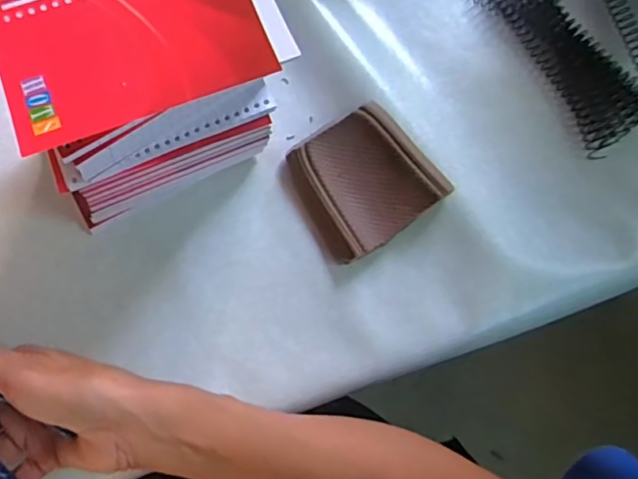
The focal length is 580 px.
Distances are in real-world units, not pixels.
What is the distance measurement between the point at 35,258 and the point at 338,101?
0.24 meters

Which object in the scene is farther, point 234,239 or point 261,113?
point 234,239

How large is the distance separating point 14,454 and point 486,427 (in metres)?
1.18

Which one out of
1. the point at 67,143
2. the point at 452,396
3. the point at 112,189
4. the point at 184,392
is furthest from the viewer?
the point at 452,396

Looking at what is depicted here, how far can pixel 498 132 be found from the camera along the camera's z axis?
444mm

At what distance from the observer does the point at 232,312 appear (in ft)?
1.31

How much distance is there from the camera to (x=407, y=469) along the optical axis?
0.35 m

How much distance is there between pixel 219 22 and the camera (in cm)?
27.9

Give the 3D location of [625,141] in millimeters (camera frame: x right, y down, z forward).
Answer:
(218, -72, 452)

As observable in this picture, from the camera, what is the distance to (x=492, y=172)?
441mm

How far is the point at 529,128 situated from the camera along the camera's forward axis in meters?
0.45

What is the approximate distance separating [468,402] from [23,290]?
1.16 meters

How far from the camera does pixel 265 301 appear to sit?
1.322 ft

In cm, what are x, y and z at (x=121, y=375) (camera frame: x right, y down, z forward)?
(-10.8, 7.4, 30.9)

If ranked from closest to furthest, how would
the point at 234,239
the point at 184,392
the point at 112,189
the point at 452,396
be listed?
the point at 184,392 → the point at 112,189 → the point at 234,239 → the point at 452,396

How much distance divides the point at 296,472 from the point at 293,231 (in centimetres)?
15.6

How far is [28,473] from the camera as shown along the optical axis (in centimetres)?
32.9

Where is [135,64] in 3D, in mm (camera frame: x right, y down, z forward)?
(-90, -85, 268)

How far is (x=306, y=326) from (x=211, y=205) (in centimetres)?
10.8

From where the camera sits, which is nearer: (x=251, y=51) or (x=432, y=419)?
(x=251, y=51)

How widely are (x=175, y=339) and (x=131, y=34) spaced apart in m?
0.21

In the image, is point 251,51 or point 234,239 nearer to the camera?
point 251,51

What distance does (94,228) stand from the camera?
0.39 m
